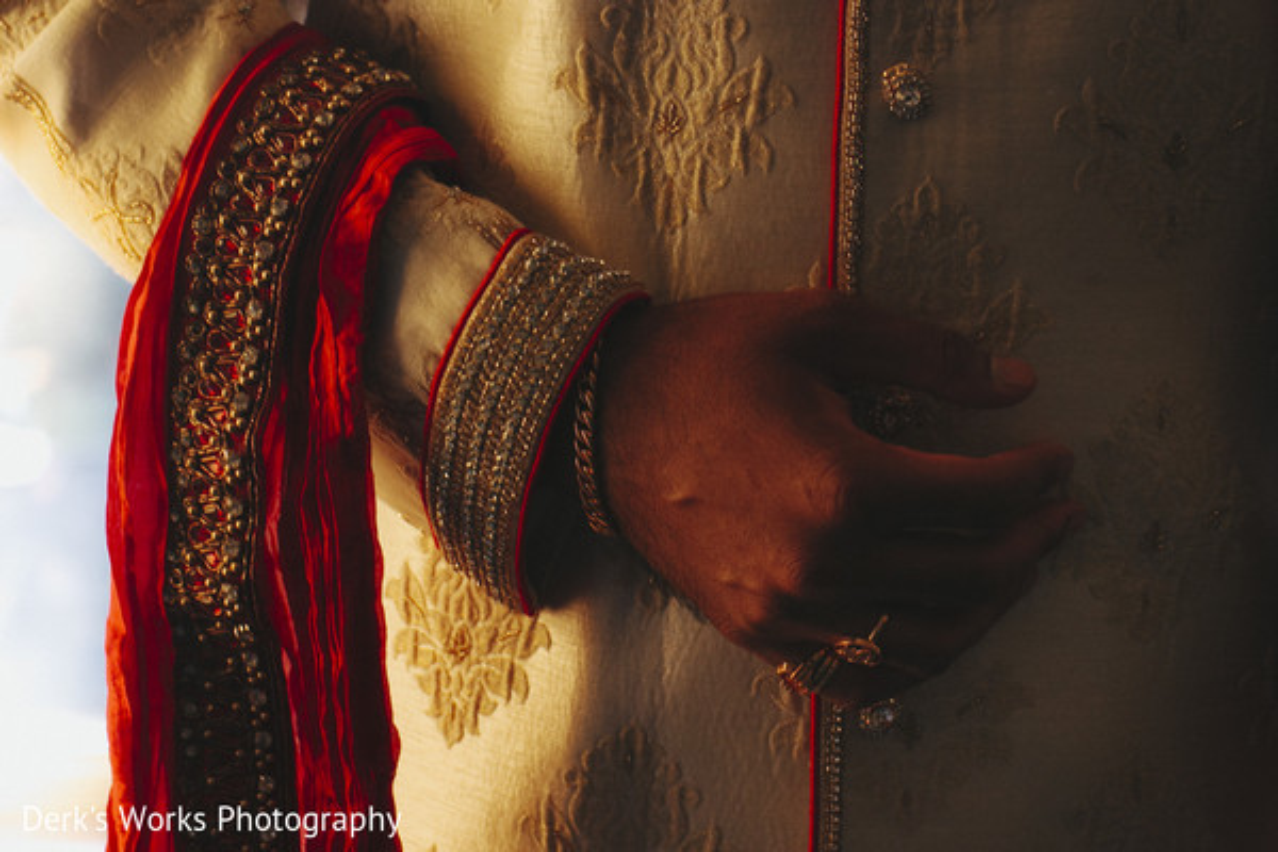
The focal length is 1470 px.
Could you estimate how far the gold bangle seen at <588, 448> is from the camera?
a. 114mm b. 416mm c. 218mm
b

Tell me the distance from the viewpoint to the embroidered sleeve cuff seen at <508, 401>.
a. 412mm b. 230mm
a

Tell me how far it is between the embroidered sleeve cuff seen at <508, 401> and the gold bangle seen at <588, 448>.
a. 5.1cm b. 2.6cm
b

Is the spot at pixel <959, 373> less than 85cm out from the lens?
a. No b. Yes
b

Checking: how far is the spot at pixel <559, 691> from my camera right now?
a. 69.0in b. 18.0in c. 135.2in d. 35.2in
b

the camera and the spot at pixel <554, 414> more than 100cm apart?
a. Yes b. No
b

